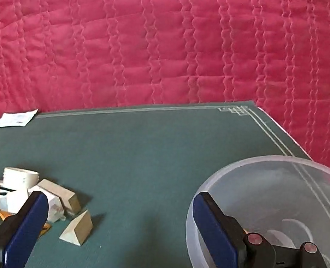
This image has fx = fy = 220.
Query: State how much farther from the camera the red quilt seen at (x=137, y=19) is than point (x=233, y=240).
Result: ~43.7 cm.
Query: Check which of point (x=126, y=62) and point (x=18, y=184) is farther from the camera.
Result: Point (x=126, y=62).
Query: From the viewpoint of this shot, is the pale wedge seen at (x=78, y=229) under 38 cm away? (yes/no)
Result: Yes.
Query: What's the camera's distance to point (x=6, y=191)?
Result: ~21.3 cm.
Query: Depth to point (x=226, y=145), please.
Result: ~37.7 cm.
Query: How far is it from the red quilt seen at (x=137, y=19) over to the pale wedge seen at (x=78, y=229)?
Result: ~51.3 cm.
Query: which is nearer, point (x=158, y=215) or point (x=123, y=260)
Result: Point (x=123, y=260).
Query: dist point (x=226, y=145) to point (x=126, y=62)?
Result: ~35.1 cm.
